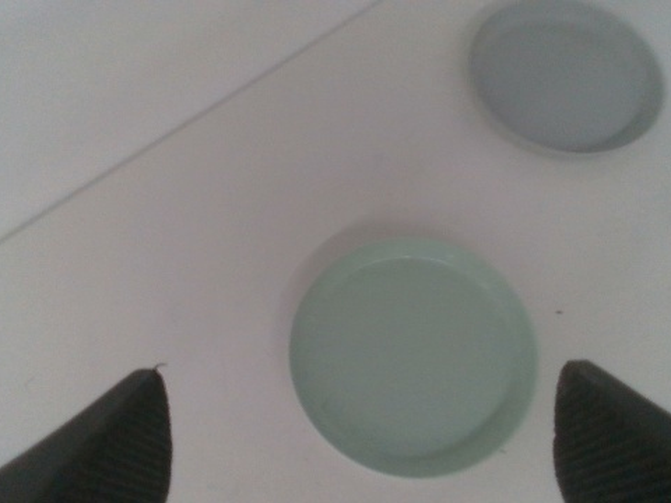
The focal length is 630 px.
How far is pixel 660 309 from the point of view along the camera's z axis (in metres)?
0.514

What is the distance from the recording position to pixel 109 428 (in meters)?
0.094

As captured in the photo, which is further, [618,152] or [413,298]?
[618,152]

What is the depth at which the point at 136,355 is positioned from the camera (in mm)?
486

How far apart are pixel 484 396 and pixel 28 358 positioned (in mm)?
344

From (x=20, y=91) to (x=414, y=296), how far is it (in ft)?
1.064

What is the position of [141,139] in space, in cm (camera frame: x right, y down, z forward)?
(-17.2, -10.0, 56.7)

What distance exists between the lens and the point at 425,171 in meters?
0.570

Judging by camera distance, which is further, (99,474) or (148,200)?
(148,200)

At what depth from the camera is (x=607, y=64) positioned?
62.1 centimetres

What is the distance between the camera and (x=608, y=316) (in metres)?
0.510

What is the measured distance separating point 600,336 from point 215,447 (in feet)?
1.013

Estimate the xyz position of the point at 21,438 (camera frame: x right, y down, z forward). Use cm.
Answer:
(-22.4, 13.3, 45.7)

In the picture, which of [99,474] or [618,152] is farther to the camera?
[618,152]

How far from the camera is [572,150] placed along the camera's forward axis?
1.892 feet

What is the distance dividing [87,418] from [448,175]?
0.500m

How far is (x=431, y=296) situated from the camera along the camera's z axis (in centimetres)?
50.7

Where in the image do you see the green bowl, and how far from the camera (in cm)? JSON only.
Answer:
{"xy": [411, 354], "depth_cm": 48.5}
